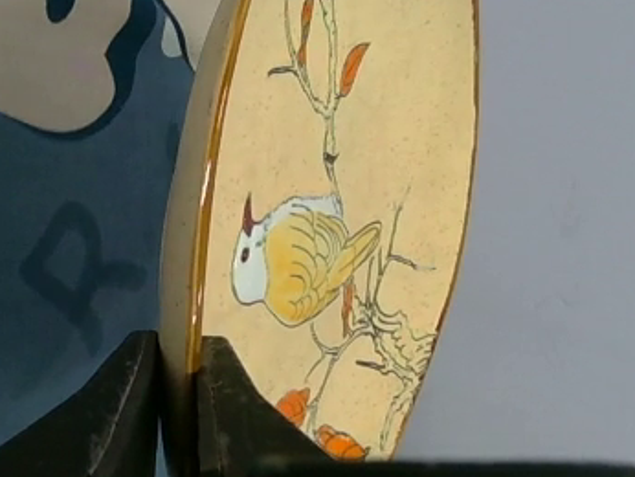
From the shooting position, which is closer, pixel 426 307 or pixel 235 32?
pixel 235 32

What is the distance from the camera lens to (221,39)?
0.13 metres

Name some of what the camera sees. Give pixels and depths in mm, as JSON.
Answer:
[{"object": "plate", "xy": [334, 182], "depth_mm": 206}]

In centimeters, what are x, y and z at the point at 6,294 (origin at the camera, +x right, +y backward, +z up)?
(-10.6, -23.3, -1.9)

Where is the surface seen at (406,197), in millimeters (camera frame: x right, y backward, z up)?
(31, -263, 14)

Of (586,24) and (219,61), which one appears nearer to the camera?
(219,61)

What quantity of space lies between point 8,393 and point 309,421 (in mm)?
104

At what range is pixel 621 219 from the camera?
0.61m

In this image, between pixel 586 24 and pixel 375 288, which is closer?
pixel 375 288

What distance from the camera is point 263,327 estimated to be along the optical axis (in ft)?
0.60

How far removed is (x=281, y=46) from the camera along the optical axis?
0.534 feet

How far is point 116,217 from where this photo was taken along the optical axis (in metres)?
0.29

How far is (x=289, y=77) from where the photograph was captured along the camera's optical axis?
17.0 cm

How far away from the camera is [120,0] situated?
0.29m

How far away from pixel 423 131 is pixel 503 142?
0.39 m

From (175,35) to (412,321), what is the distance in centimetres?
17.0

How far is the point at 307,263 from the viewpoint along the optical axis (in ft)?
0.66

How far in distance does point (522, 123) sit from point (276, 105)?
1.618 ft
